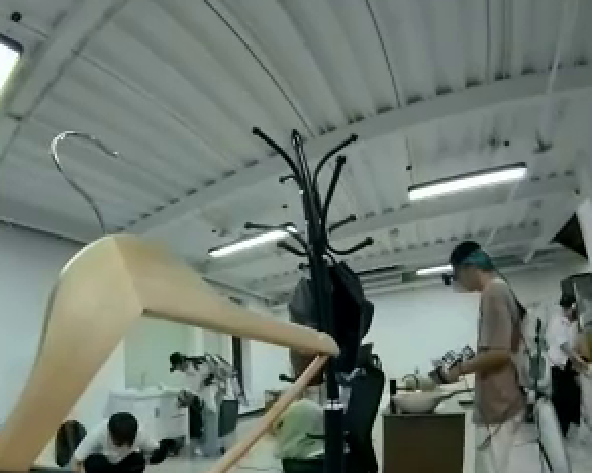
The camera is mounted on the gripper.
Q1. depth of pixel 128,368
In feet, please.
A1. 10.7ft or so.

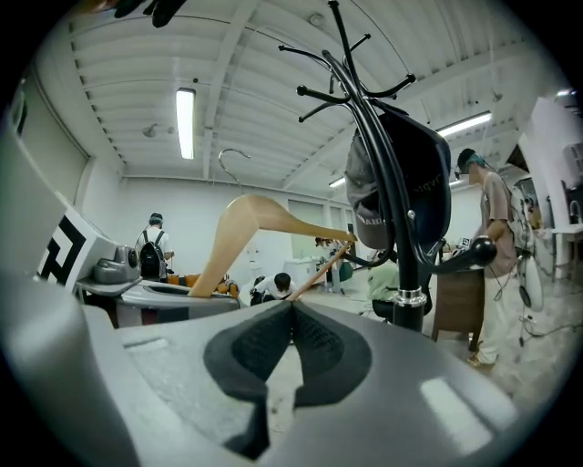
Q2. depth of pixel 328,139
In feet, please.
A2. 7.2ft or so.

